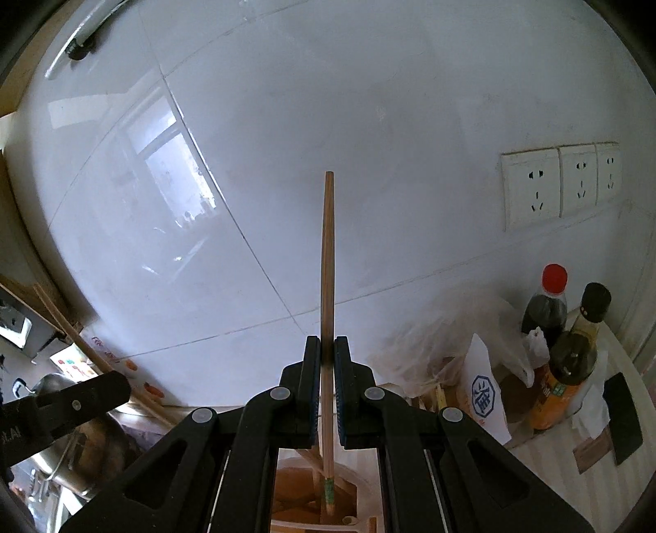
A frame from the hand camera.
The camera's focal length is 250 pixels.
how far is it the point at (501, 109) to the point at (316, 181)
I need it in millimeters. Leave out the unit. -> 192
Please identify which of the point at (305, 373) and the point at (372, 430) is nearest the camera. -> point at (372, 430)
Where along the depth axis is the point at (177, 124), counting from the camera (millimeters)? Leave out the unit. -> 164
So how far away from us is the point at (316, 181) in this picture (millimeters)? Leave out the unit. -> 202
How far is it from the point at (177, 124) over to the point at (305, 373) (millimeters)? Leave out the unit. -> 230
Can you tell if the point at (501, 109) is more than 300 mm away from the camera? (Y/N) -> N
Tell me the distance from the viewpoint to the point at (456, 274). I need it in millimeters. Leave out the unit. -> 251
